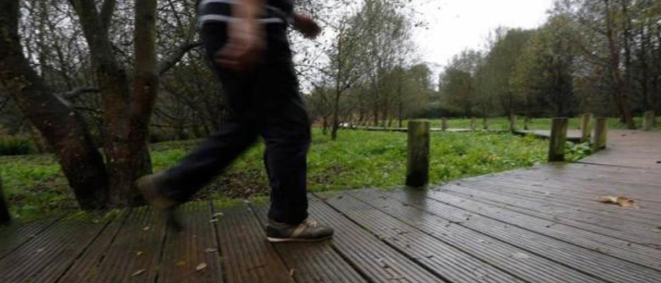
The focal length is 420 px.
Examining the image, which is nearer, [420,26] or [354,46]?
[420,26]

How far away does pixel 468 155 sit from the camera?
28.8ft

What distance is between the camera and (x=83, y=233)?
2.80 meters

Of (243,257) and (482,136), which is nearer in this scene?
(243,257)

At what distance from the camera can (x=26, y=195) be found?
6.56m

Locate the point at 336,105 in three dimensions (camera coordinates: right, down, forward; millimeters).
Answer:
(275, -1549, 18036)

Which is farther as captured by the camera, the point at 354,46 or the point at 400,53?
the point at 400,53

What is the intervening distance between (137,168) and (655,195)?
4920mm

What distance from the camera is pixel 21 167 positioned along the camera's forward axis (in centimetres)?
1060

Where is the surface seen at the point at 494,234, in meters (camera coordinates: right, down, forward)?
(1.02, 0.58, 2.59)

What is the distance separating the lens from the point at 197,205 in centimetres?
351

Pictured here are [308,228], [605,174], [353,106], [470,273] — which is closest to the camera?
[470,273]

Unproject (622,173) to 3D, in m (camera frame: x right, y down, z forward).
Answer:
(3.67, 0.40, 5.20)

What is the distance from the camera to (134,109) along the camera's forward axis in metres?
4.12

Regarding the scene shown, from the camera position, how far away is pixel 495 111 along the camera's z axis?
1576 inches

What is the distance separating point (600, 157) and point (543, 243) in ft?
18.6

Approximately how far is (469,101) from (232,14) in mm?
43557

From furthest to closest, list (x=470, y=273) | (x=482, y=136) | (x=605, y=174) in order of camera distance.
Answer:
(x=482, y=136), (x=605, y=174), (x=470, y=273)

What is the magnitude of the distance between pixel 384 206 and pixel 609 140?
35.5 ft

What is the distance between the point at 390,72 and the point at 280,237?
29268 mm

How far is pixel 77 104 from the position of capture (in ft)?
25.3

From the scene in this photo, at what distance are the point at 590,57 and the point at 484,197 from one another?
24.6 m

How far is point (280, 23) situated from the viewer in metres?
2.21
